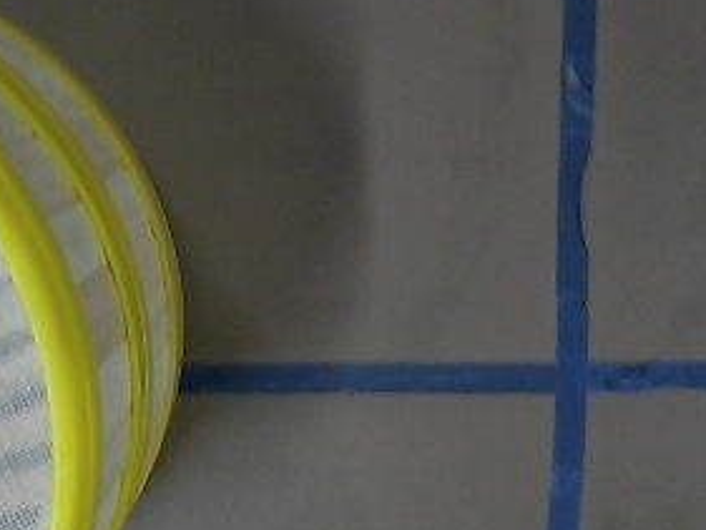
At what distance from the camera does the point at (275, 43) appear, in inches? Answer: The point at (275, 43) is at a depth of 16.7in.
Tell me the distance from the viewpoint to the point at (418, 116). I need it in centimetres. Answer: The distance between the lens and the point at (418, 116) is 42.8cm.
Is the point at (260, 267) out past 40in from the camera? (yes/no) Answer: no
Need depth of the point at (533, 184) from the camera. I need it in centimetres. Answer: The point at (533, 184) sits 43.1cm from the camera.
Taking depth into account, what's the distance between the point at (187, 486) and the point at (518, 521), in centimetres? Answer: The distance of the point at (187, 486) from the point at (518, 521) is about 12.8cm.
